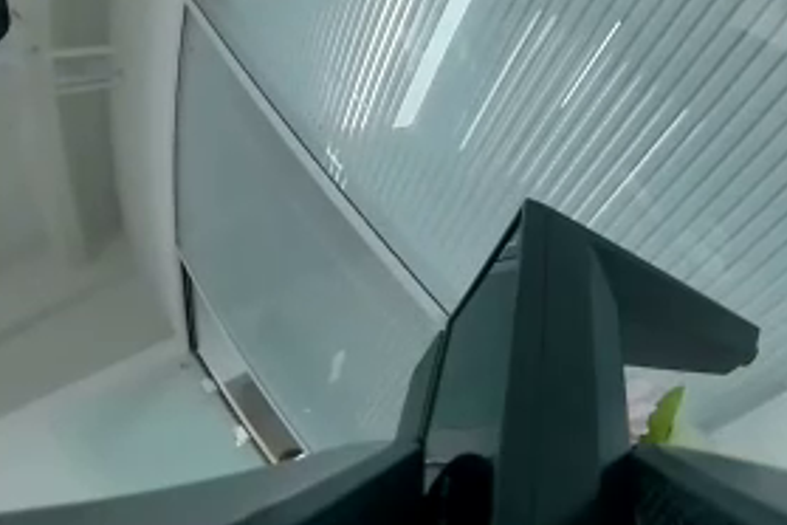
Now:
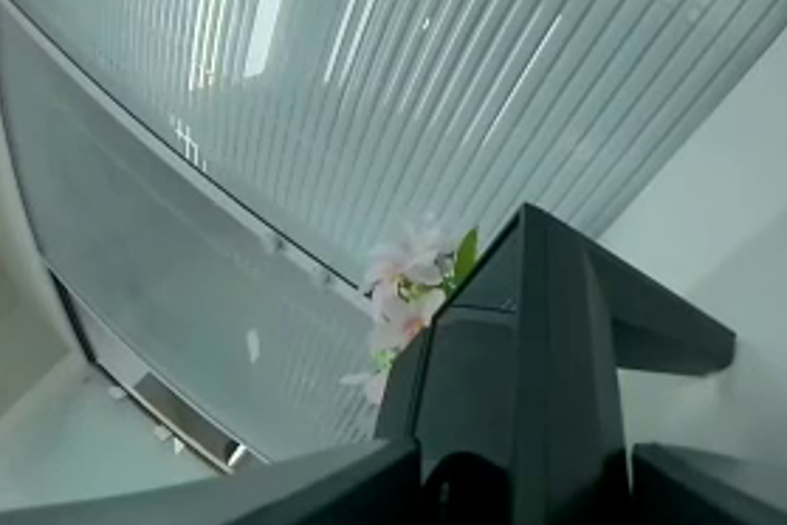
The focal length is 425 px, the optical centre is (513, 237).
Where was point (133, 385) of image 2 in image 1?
[226, 381]
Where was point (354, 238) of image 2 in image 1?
hidden
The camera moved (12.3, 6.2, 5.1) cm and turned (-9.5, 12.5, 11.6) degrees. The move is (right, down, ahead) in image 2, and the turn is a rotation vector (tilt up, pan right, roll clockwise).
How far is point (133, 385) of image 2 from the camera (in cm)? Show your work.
Match in image 1: (226, 381)
Lens distortion: too large to triangulate
Depth ≈ 164.9 cm
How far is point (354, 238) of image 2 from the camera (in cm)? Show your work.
Match in image 1: hidden, so can't triangulate
Depth ≈ 59.4 cm
